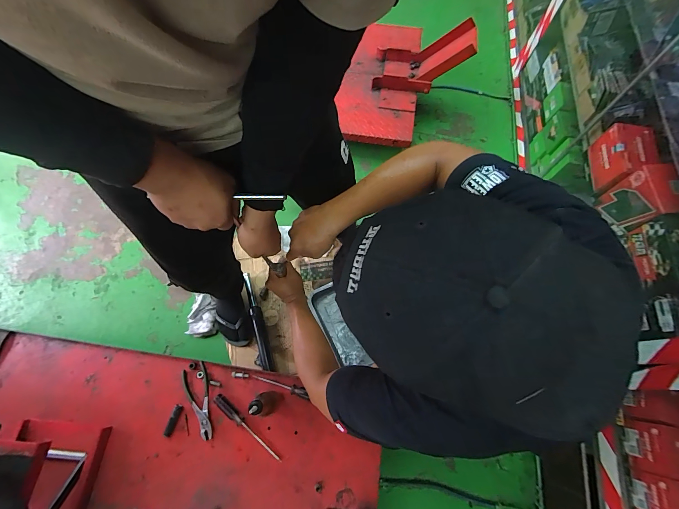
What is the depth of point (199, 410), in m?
0.82
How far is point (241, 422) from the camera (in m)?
0.79
